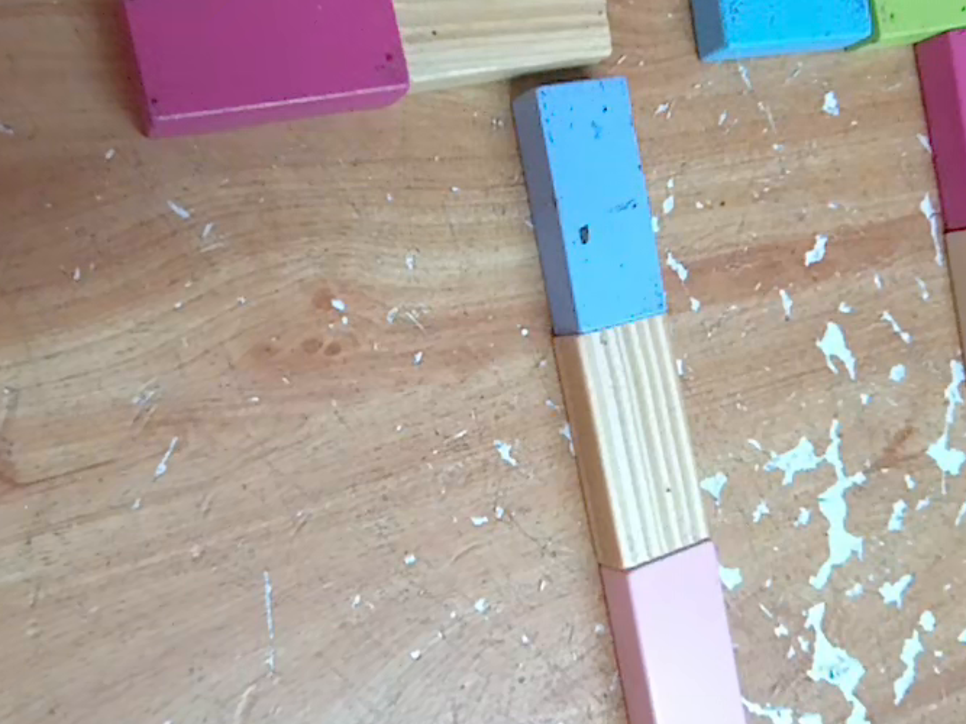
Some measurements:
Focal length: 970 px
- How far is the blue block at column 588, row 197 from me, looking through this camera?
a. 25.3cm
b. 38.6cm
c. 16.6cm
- a
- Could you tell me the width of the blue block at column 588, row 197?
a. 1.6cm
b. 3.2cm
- b
